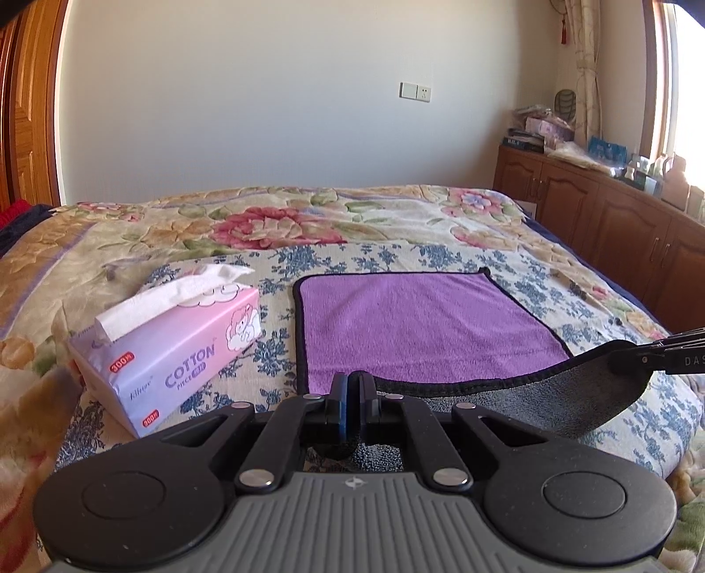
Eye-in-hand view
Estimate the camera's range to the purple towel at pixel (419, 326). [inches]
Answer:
Roughly 13.1 in.
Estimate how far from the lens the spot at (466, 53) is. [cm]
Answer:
The camera is 131.3 cm from the spot at (466, 53).
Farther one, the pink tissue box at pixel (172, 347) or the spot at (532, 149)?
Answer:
The spot at (532, 149) sits farther back.
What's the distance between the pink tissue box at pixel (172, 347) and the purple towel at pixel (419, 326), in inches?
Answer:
They're about 9.2 in apart.
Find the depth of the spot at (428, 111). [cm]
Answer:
The camera is 147.5 cm from the spot at (428, 111).
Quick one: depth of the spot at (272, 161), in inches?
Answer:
Roughly 57.2 in from the viewpoint.
